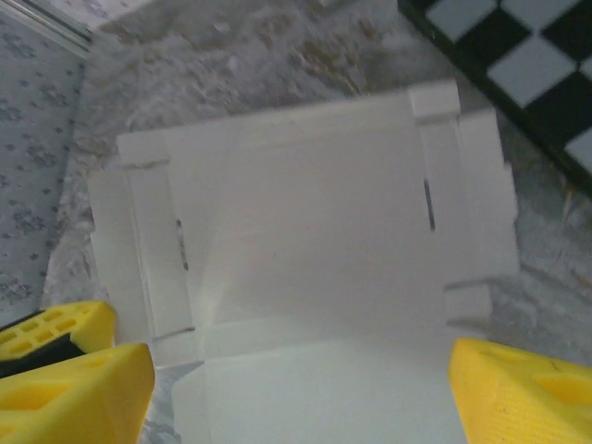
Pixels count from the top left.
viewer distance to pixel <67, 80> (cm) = 67
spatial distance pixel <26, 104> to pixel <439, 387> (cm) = 74
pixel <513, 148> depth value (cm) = 29
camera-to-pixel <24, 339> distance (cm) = 21
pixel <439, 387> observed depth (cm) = 27
